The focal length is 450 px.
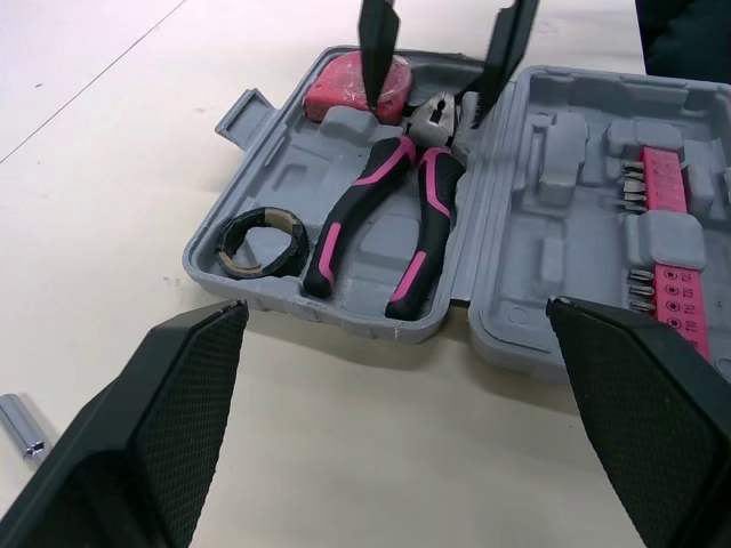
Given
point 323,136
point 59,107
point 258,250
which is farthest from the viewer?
point 59,107

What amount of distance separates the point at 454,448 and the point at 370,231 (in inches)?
4.33

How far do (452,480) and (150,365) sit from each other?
132mm

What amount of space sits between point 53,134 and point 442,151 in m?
0.294

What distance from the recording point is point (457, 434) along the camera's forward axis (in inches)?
6.86

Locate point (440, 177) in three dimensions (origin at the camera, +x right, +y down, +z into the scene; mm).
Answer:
(40, -52, 224)

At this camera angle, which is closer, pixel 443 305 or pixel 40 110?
pixel 443 305

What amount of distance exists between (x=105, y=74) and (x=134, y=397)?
1.374 feet

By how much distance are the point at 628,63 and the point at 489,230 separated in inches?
8.54

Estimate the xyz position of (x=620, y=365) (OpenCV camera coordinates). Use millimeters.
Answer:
(43, 14, 73)

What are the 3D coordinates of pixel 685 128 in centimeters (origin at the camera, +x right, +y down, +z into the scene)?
(18.4, -8.7, 24.9)

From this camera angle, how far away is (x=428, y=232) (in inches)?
8.11

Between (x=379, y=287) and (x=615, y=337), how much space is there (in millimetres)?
138

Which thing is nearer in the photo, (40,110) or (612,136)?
(612,136)

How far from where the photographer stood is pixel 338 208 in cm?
21.6

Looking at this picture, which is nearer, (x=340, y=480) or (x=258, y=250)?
(x=340, y=480)

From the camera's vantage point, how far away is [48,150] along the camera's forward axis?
0.324 meters

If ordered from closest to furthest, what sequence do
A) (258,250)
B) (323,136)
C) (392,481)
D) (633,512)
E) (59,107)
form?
(633,512)
(392,481)
(258,250)
(323,136)
(59,107)

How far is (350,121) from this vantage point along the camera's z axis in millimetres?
268

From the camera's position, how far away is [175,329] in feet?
0.243

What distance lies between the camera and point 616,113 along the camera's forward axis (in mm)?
264

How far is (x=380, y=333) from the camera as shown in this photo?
0.182 m

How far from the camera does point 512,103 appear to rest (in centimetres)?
25.7
